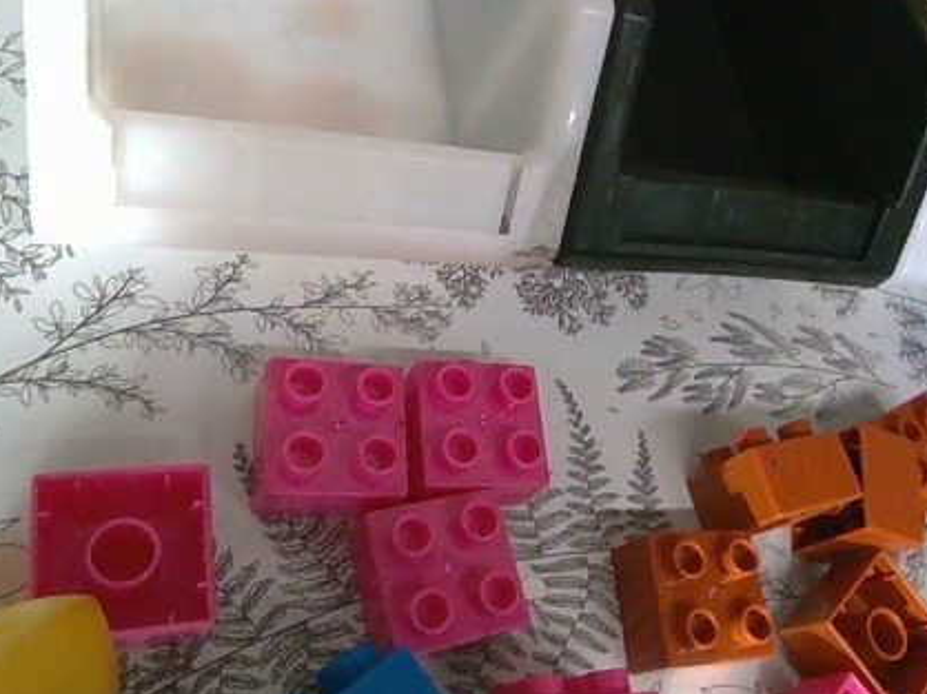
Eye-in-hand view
Q: If the arm is centered on the pink bricks at x=389, y=431 and needs to be centered on the orange bricks at x=790, y=484, does it move right or left in the camera view?
A: left
B: right
A: B
Q: If a robot used the pink bricks at x=389, y=431's position as its estimate of where the orange bricks at x=790, y=484 is, which way would that estimate be off in the image, left or right?
A: left
B: right
A: A
Q: If the black tray at x=761, y=29 were shoved to the left across the picture, would it head toward the middle or the edge?
A: the middle
B: the edge
A: A
